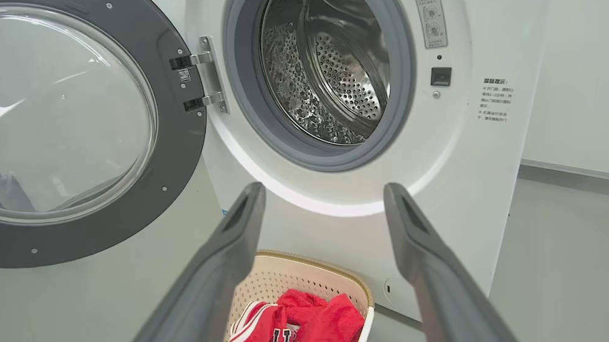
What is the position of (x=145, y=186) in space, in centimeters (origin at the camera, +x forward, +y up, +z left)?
(54.0, -2.7, 28.5)

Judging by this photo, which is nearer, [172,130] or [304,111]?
[172,130]

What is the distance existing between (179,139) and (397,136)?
382mm

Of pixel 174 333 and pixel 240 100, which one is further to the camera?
pixel 240 100

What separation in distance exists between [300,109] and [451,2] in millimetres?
361

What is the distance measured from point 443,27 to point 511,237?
676 millimetres

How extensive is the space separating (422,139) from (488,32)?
0.471ft

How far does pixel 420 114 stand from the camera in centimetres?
39.3

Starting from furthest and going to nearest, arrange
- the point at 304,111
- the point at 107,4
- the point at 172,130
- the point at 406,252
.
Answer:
the point at 304,111
the point at 172,130
the point at 107,4
the point at 406,252

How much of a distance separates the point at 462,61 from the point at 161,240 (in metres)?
0.936

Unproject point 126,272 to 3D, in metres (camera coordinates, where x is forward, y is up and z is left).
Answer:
(0.830, -0.283, 0.502)

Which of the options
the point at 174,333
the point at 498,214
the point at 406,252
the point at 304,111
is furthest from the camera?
the point at 304,111

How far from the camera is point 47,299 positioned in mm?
766

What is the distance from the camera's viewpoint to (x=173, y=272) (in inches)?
31.15

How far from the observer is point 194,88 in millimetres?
550

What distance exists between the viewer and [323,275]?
540 millimetres

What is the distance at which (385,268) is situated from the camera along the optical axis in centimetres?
53.0

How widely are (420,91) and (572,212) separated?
0.799 metres

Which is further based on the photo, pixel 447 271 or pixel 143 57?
pixel 143 57

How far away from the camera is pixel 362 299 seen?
0.479 m

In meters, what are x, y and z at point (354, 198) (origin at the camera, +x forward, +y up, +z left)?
(0.519, -0.046, -0.083)

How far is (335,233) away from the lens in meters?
0.556

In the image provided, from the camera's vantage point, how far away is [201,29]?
55.2 centimetres
